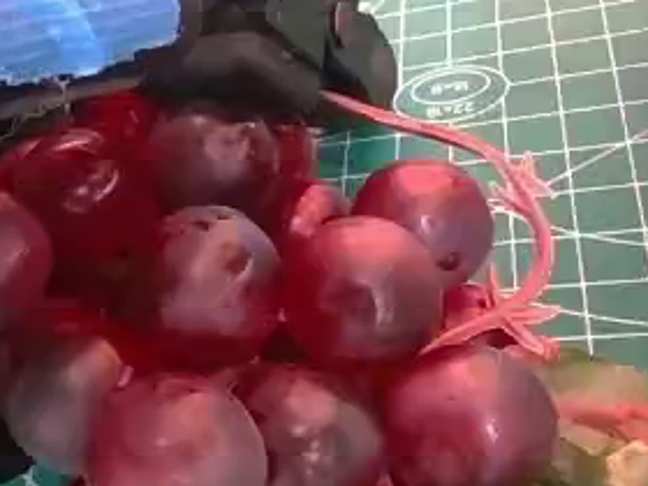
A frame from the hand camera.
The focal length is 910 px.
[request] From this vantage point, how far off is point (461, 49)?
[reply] 19.3 centimeters
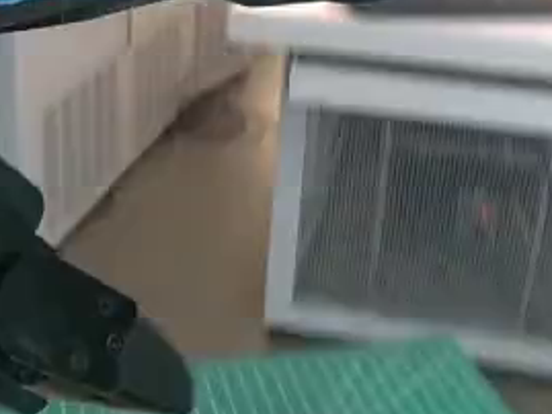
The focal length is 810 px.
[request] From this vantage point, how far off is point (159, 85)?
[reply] 235.5 centimeters
